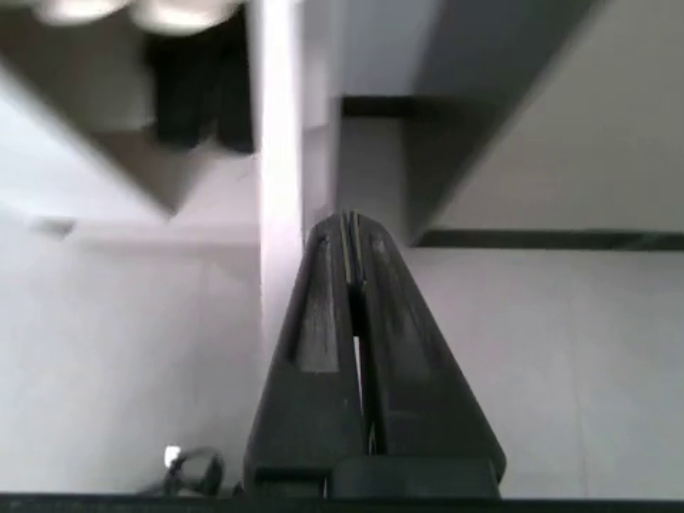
Q: I need the depth offset of the point at x=660, y=432 relative to the point at x=201, y=70, please. Measure in m.
A: My estimate is 0.310 metres.
Q: what depth is the point at x=495, y=335 at
Measure in m.
A: The point at x=495, y=335 sits about 0.933 metres away.
Q: Straight-line distance, the point at x=495, y=335 to the point at x=201, y=70? Measure in m.
A: Somewhere around 0.710 metres.
Q: depth check: the point at x=606, y=328 beyond the point at x=60, y=194?
A: Yes.
Q: How far from the camera would you say the point at x=241, y=187 is? Measure in m.
A: 0.821 metres.
Q: Report the point-to-point distance between the point at x=660, y=432 and the point at x=90, y=473. Measure in m.
A: Roughly 1.131 metres.
Q: How far from the camera would you say the point at x=90, y=473 is? Measure in m.
A: 0.922 metres.
